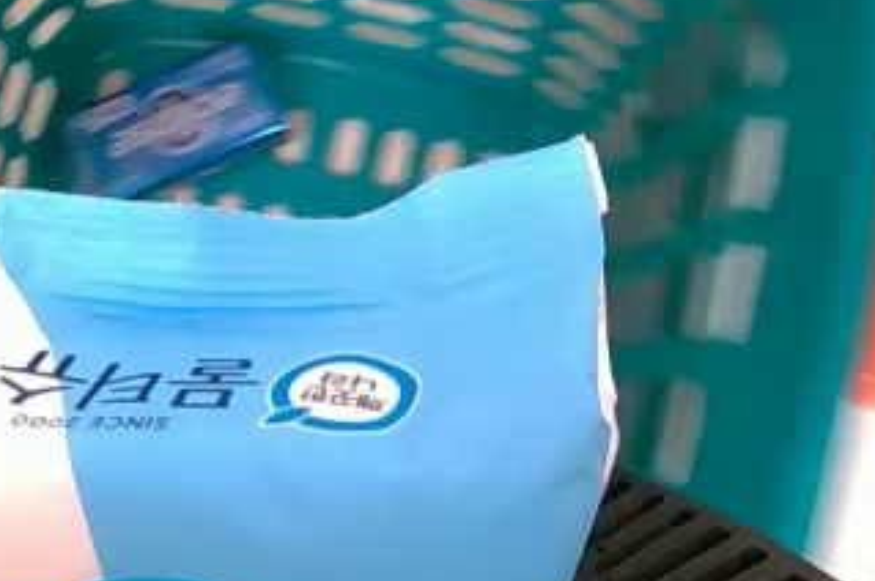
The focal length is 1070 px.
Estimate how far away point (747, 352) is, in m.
0.222
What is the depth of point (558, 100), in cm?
36.3
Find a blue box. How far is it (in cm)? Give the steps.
Position in the image: (176, 121)
Edge pixels: (73, 172), (270, 83)
Apparent span = √((270 − 73)² + (172 − 83)²) = 216 px
Actual span ≈ 7.8 cm
Distance from the camera = focal length × actual span ÷ apparent span = 1070 × 7.8 ÷ 216 = 38.6 cm
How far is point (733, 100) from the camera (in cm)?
25.1
